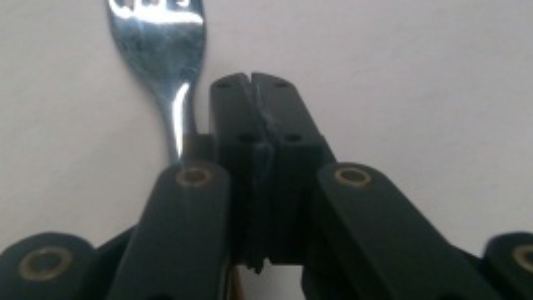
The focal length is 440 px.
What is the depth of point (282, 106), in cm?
9.5
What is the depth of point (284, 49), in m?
0.118
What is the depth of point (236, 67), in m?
0.115
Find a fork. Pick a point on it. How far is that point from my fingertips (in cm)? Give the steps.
Where the fingertips would meet: at (238, 135), depth ≈ 10.8 cm
Fork: at (157, 15), depth ≈ 11.4 cm
Ahead = object depth − fingertip depth = 11.4 − 10.8 = 0.6 cm
Right of the fingertips ≈ -2.1 cm
Down from the fingertips ≈ -3.2 cm
Total distance = √(ahead² + right² + down²) = √(0.6² + (-2.1)² + (-3.2)²) = 3.9 cm
